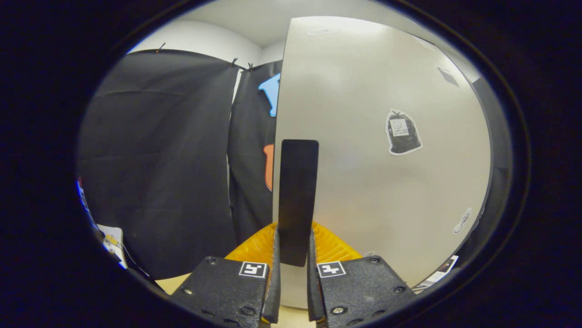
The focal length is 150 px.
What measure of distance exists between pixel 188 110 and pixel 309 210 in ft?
2.207

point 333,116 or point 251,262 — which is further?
point 333,116

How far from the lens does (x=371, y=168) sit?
0.407 ft

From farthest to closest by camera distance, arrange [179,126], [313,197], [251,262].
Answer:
1. [179,126]
2. [313,197]
3. [251,262]

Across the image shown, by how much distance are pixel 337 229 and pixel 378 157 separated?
93mm

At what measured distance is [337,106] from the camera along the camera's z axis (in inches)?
5.17

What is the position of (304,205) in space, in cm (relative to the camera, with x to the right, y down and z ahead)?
(1.0, 3.4, 11.4)

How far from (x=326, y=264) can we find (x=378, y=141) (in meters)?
0.123

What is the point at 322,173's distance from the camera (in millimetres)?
142

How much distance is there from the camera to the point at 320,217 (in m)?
0.144

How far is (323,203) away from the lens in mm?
142

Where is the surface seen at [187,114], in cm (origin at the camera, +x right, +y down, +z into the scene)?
(-45.0, -26.1, 46.7)

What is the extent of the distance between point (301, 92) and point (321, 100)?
2.7 centimetres

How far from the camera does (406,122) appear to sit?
109 millimetres

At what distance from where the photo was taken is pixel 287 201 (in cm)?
11.8

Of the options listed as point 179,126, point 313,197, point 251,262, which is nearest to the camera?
point 251,262

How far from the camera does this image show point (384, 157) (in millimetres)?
119

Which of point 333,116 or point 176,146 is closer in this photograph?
point 333,116

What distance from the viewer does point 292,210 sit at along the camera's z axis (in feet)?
0.383

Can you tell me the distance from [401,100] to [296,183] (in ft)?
0.483

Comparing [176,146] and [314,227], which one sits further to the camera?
[176,146]

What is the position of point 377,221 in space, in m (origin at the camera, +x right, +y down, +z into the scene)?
(0.090, 0.063, 0.124)

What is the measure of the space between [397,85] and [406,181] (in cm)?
11.8
